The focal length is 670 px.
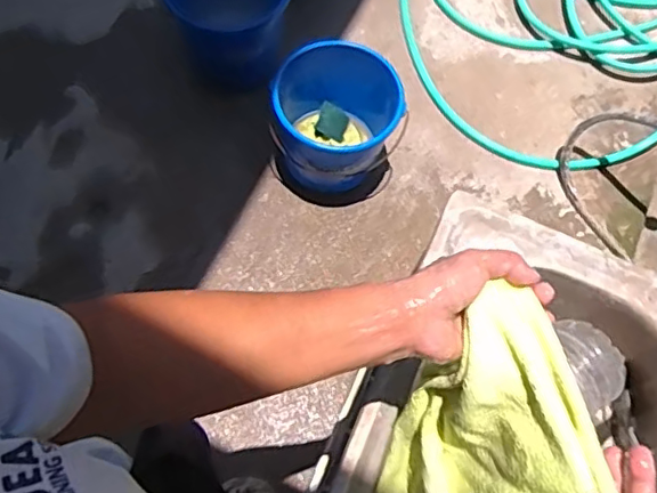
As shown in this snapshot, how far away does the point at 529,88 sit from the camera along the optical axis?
5.477 ft

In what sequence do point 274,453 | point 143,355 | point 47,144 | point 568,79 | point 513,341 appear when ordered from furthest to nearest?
point 568,79
point 47,144
point 274,453
point 513,341
point 143,355

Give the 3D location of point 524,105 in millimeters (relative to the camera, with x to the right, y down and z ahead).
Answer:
(483, -348, 1645)

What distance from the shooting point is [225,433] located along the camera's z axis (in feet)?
4.26

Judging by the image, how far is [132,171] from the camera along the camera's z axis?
155.1cm

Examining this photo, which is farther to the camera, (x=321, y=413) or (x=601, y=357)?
(x=321, y=413)

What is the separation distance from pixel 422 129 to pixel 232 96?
46.6 cm

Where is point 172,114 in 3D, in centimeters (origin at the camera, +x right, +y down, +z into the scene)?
(-36.1, -30.5, 154.3)

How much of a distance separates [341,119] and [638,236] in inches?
28.95

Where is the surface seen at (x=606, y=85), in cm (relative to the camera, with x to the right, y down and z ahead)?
(71.1, -41.3, 170.4)

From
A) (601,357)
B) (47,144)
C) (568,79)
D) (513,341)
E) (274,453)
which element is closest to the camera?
(513,341)

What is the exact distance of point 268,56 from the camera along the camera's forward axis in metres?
1.46

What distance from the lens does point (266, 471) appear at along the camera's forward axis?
1.27 metres

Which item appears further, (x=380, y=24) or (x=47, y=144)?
(x=380, y=24)

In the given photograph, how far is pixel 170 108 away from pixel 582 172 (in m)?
0.98

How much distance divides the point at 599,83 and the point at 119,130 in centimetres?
119.9

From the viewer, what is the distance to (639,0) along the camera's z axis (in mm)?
1831

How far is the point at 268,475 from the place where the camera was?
1.27 meters

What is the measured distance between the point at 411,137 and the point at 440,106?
12.4 cm

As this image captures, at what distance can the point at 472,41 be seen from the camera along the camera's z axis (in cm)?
172.8

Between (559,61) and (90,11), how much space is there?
134.6 centimetres

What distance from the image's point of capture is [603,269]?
699mm
